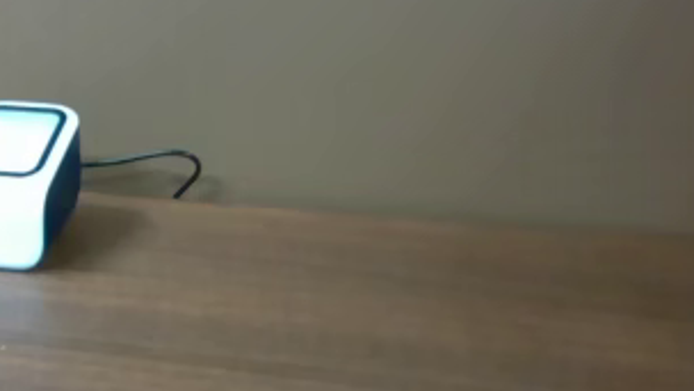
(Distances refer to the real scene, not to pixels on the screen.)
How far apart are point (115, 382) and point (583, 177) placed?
1.357 feet

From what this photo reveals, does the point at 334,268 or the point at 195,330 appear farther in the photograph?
the point at 334,268

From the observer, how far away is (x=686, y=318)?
1.728ft

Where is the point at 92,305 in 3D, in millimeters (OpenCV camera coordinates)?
(-166, 72, 464)

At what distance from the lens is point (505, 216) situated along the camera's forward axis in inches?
25.55

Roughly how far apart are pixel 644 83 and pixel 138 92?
1.293 ft

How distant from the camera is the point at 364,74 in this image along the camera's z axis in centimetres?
59.8

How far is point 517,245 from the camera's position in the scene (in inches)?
23.84

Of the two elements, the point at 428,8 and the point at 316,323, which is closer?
the point at 316,323

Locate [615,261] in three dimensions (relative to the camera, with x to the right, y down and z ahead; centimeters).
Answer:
(19.8, 5.0, 59.6)

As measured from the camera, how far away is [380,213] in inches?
25.40

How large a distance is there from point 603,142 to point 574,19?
0.103 metres

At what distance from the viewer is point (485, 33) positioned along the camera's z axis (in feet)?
1.928

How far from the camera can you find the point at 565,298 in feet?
1.759

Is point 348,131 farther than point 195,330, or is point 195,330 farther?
point 348,131

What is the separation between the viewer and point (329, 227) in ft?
1.984

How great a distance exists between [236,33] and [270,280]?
7.94 inches
